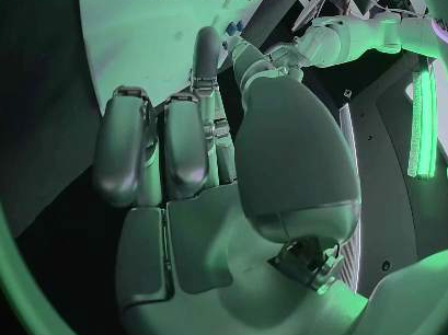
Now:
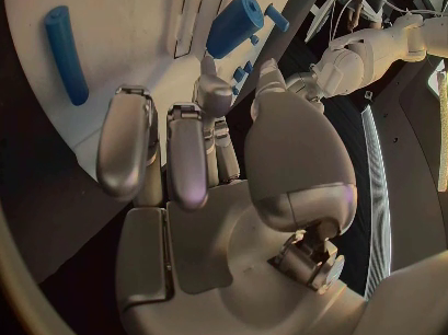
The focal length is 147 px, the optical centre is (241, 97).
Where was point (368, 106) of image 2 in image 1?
[346, 104]
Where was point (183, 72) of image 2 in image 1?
[189, 2]
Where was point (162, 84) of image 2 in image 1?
[172, 6]
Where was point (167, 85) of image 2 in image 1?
[175, 9]
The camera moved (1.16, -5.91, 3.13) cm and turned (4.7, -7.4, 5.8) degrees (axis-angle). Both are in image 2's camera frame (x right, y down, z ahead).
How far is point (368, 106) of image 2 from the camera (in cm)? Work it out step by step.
Match in image 1: (346, 104)
Lens distortion: too large to triangulate
Depth ≈ 227.2 cm
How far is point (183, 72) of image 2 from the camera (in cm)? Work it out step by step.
Match in image 1: (189, 2)
Lens distortion: too large to triangulate
Depth ≈ 16.4 cm
